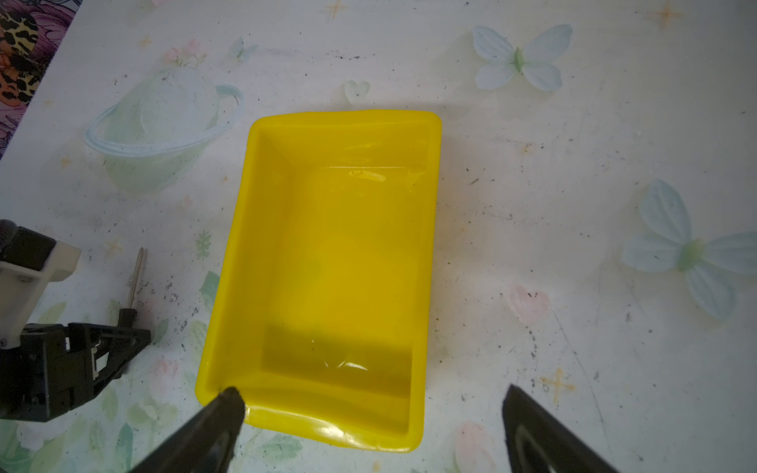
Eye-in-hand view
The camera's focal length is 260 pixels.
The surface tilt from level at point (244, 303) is 89 deg.
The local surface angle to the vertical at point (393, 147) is 1 deg.
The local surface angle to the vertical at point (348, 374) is 89 deg.
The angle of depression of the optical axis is 72 deg.
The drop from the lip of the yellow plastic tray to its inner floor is 7.5cm.
